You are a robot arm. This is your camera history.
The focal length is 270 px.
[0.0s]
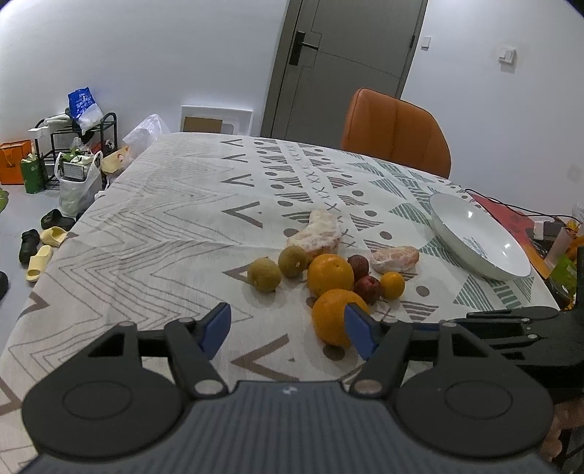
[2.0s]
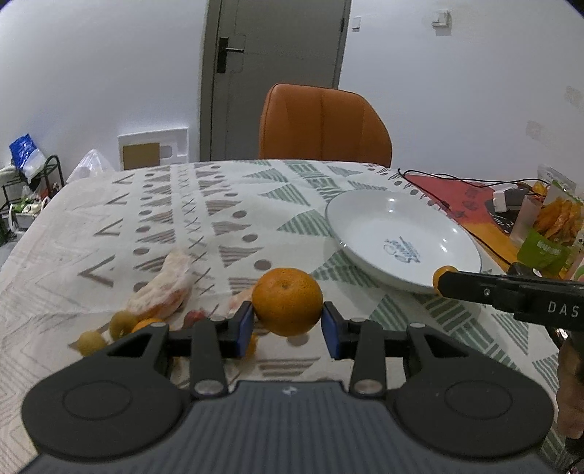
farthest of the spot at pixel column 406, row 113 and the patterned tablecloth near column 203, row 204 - the spot at pixel column 406, row 113
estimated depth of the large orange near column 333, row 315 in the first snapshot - 6.9 in
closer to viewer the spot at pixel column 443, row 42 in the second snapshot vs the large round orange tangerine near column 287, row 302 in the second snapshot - the large round orange tangerine near column 287, row 302 in the second snapshot
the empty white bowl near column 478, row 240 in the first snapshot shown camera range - 15.1 in
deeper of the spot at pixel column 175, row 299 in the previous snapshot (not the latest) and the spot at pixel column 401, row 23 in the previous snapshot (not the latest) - the spot at pixel column 401, row 23 in the previous snapshot (not the latest)
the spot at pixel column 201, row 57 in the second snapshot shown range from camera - 48.5 in
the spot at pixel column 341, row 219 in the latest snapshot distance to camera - 12.9 in
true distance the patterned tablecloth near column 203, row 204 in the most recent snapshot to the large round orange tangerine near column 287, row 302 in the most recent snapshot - 10.0 in
